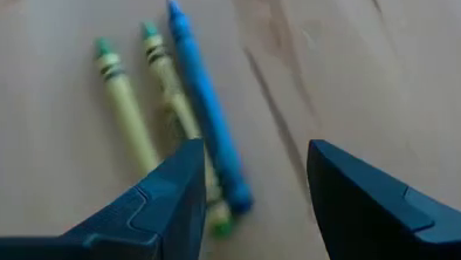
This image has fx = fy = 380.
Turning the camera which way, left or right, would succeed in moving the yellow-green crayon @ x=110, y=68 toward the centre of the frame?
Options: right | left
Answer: left
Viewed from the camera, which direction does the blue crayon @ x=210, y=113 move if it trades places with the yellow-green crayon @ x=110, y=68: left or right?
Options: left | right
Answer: left
